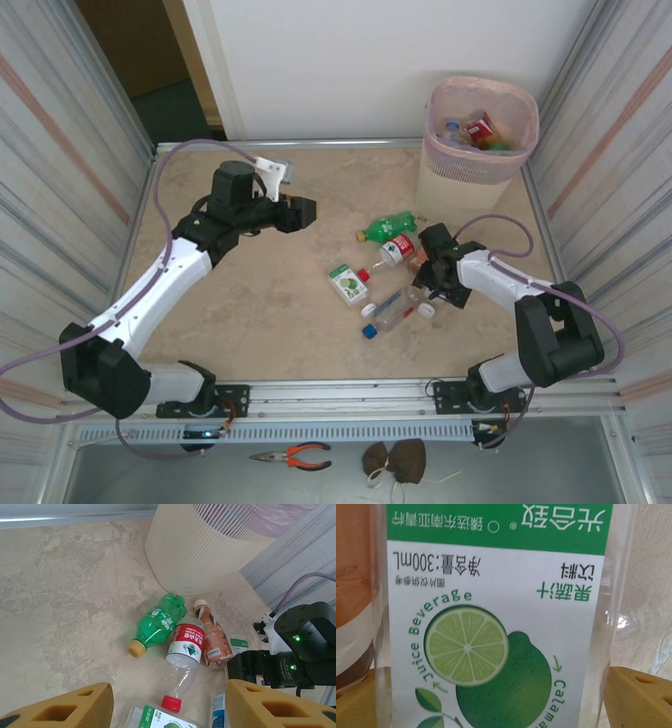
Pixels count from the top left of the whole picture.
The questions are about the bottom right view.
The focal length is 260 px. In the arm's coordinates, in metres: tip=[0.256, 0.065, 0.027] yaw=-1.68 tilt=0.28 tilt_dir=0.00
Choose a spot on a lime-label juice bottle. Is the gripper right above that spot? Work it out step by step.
Lime-label juice bottle: pixel (501, 594)
Going straight down, the gripper lands at: (501, 678)
Gap right in the image ≈ 0.001 m
Gap up in the image ≈ 0.037 m
Image right, in the arm's axes = (cos(yaw), sin(yaw)) = (cos(-1.68), sin(-1.68)) = (-0.109, -0.994)
Image up, in the arm's axes = (-sin(yaw), cos(yaw)) = (0.994, -0.109)
Move = gap right × image right + gap up × image up = 0.001 × (-0.109, -0.994) + 0.037 × (0.994, -0.109) = (0.037, -0.005) m
Target = tip + move = (0.256, 0.065) + (0.037, -0.005) = (0.293, 0.060) m
Distance to move = √(0.037² + (-0.005)²) = 0.037 m
Lined up (within 0.02 m)? 0.037 ≥ 0.02, so no
